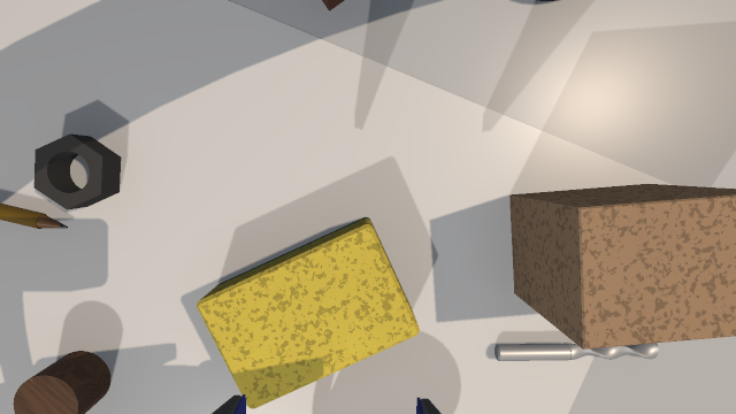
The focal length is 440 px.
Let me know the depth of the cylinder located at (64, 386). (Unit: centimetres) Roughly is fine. 25 centimeters.
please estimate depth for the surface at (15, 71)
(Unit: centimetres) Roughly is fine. 27 centimeters.
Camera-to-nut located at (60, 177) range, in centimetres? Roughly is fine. 26 centimeters.
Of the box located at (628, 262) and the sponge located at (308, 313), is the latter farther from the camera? Yes.
